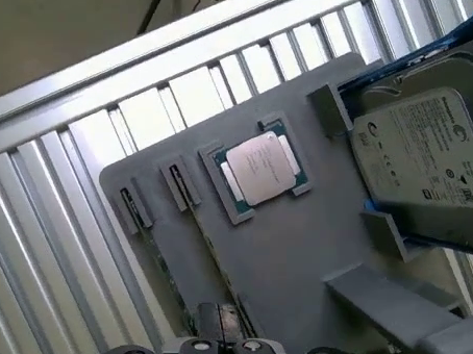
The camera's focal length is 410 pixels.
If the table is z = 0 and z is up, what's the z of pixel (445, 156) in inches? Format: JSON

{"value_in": 4.1}

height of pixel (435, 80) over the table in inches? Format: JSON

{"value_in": 4.7}

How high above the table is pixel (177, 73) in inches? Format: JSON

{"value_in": 0.0}

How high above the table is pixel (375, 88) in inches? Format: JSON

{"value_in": 2.7}

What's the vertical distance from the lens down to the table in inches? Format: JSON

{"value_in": 11.9}

